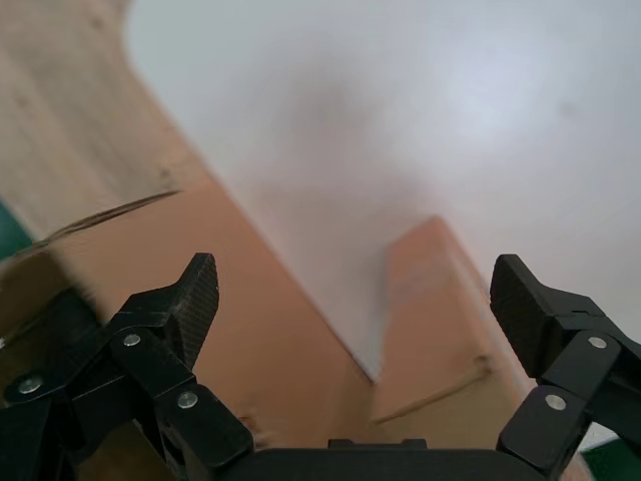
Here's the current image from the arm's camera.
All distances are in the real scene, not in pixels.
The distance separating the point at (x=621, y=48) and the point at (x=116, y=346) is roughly 345 millimeters.
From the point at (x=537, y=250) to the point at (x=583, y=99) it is 118 millimeters.
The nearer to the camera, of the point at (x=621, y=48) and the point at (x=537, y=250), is the point at (x=621, y=48).
